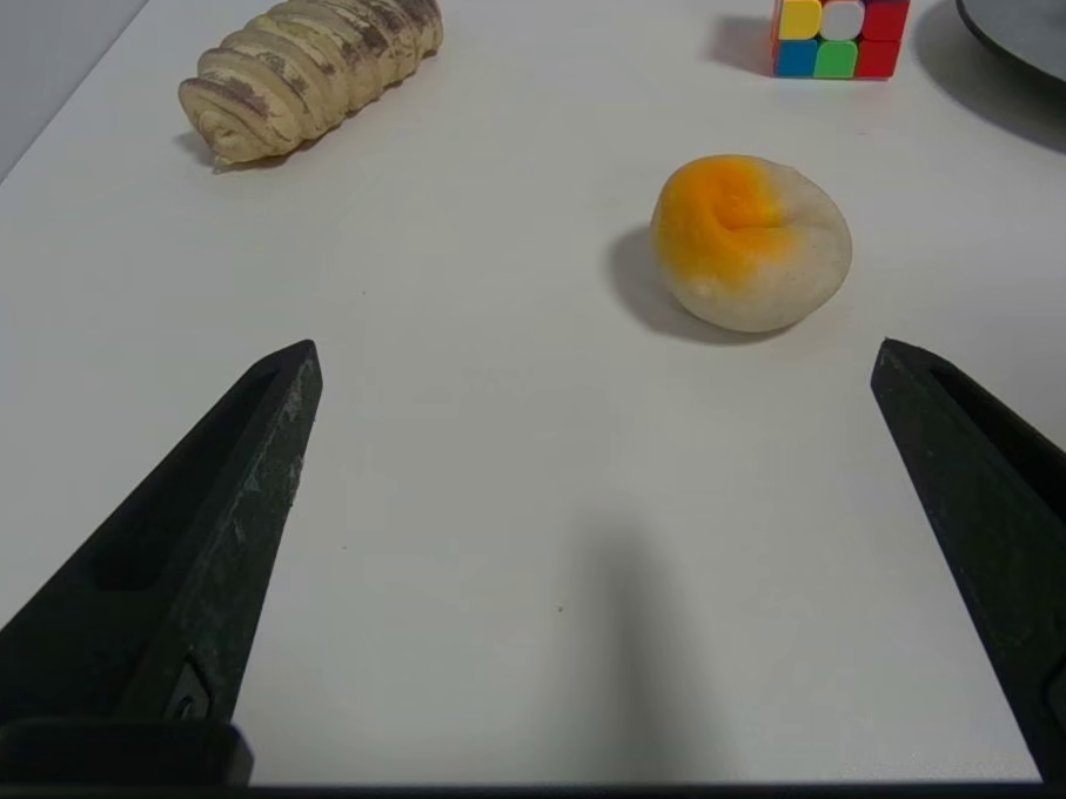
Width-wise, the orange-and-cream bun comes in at 0.062 metres.
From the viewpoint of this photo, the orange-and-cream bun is 0.231 metres away.
